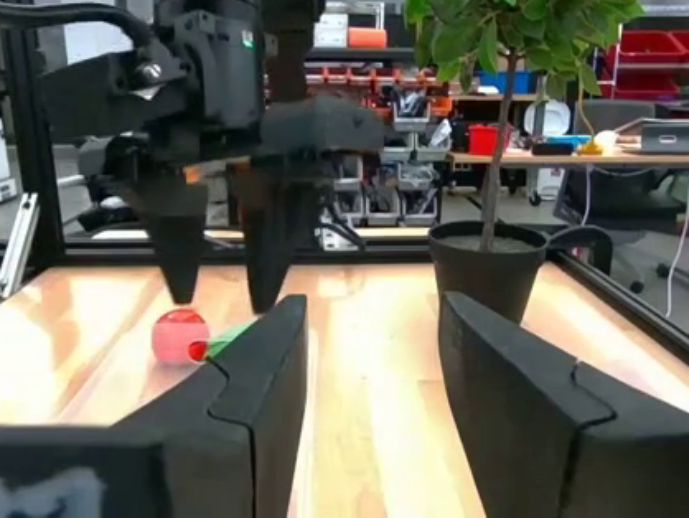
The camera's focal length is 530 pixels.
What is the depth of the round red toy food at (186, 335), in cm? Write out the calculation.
True size ≈ 5.0 cm
Edges: (152, 335), (208, 335)
Size in pixels = 208 - 152 = 56 px
Depth = focal length · true size / size in pixels = 530 · 5.0 / 56 = 47.3 cm
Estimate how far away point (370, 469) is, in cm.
35.9
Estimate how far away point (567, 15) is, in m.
0.40
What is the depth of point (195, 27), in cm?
23.5
